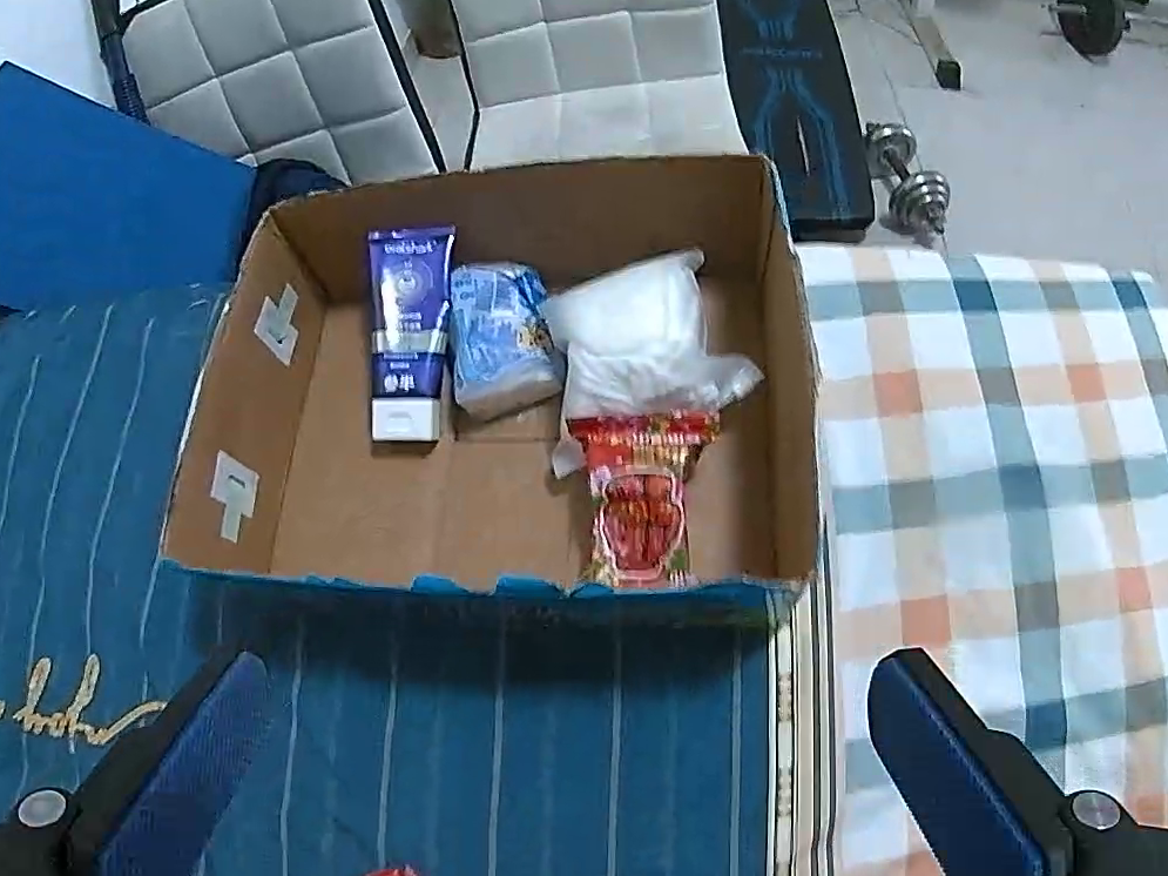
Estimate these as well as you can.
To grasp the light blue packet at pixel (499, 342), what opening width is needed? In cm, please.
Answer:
7.2 cm
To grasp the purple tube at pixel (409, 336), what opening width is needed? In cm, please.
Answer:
5.6 cm
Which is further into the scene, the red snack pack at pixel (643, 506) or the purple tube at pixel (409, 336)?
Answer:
the purple tube
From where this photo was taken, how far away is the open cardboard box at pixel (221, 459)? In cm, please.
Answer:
45.8 cm
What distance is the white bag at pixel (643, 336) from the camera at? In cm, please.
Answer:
47.2 cm
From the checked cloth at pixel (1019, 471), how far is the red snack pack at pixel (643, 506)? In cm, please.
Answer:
26.2 cm
